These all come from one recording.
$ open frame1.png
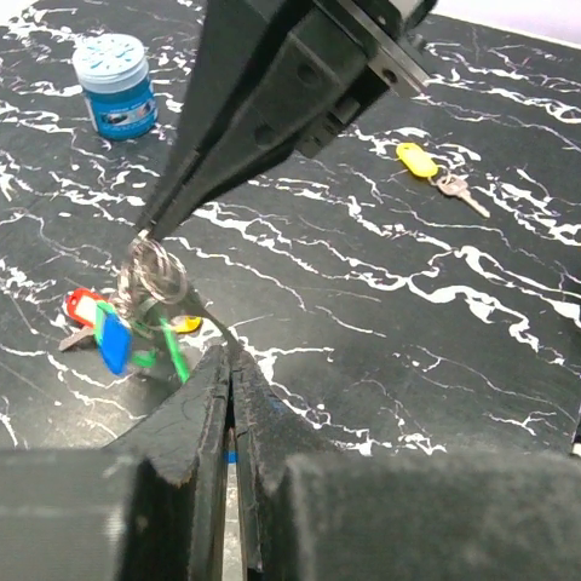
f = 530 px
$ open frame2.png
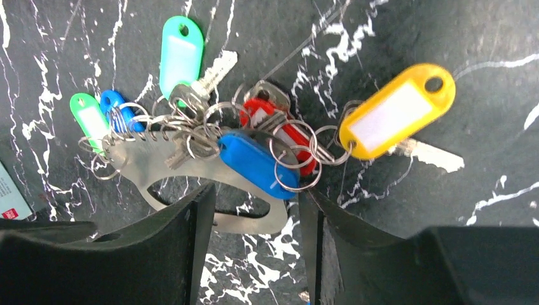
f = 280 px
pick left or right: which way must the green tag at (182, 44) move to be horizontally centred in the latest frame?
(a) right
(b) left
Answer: a
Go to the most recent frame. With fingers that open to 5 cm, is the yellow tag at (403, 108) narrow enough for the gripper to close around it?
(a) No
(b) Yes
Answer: b
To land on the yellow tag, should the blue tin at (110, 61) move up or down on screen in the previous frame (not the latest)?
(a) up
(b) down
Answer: b
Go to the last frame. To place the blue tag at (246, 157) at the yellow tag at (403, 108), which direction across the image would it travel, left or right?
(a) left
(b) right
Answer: b
